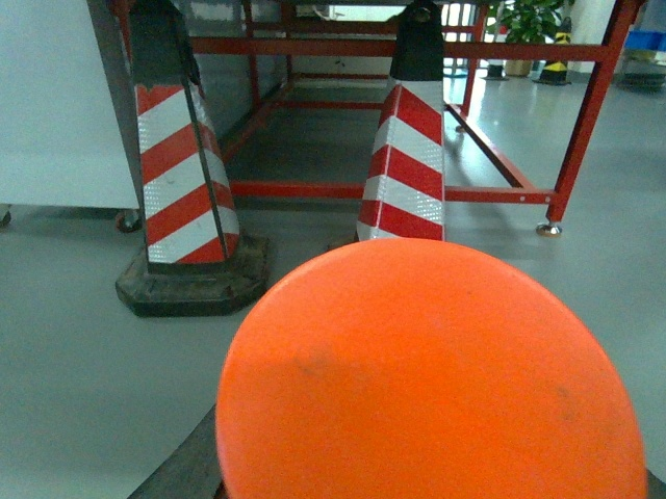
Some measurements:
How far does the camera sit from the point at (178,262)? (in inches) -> 39.6 in, roughly.
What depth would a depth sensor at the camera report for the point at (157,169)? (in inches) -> I'd say 35.9 in.
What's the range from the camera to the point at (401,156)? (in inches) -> 37.2 in from the camera.
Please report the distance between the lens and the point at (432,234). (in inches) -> Roughly 40.6 in from the viewpoint.
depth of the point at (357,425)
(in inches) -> 3.0 in, roughly.
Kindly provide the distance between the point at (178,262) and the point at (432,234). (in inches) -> 24.4 in
